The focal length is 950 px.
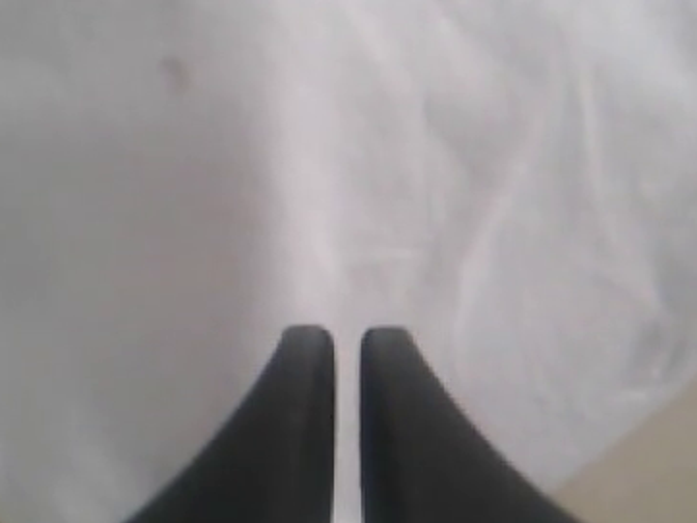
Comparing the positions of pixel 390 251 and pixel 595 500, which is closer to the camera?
pixel 390 251

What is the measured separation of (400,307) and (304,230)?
2.5 centimetres

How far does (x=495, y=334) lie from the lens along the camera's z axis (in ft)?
0.623

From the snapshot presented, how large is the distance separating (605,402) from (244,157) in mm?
97

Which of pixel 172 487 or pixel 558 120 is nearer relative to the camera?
pixel 172 487

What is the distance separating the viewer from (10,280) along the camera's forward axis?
6.07 inches

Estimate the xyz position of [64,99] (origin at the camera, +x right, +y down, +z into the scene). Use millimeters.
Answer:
(-45, -26, 149)

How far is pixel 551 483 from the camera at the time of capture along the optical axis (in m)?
0.205

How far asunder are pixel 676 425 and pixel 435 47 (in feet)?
0.342

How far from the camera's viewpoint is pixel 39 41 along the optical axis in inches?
5.74

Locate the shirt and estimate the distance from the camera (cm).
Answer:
(323, 43), 16.2 cm

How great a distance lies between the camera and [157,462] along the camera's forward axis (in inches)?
6.72

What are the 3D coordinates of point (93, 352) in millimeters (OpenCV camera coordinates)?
(-43, 15, 162)

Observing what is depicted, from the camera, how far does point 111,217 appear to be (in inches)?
6.17

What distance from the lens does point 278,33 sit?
6.25 inches

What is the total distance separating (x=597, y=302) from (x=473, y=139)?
4.6 centimetres

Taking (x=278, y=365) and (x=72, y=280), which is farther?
(x=72, y=280)

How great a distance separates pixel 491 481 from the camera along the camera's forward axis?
0.084 meters
